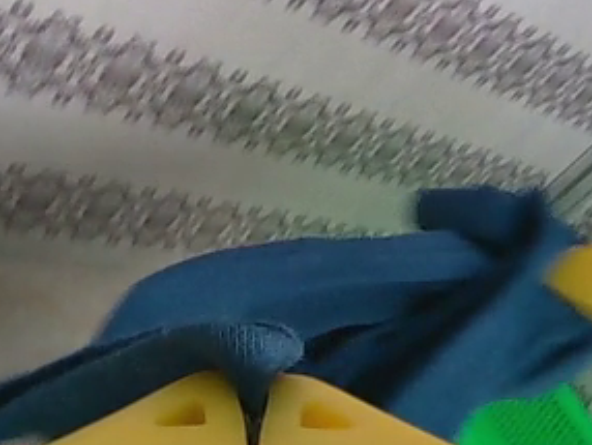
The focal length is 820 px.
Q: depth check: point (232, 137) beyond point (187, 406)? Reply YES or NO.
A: YES
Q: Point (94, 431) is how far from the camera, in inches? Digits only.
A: 3.1
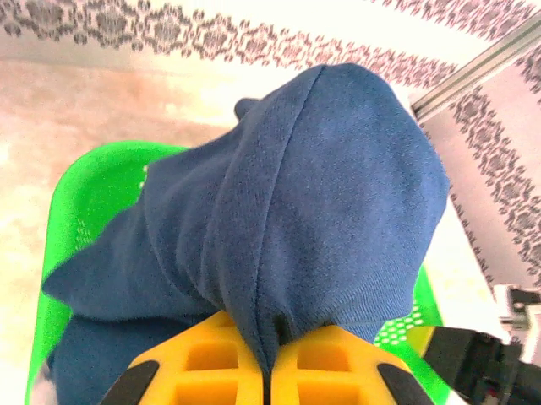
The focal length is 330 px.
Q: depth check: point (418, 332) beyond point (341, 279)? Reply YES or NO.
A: YES
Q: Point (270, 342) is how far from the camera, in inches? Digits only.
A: 2.7
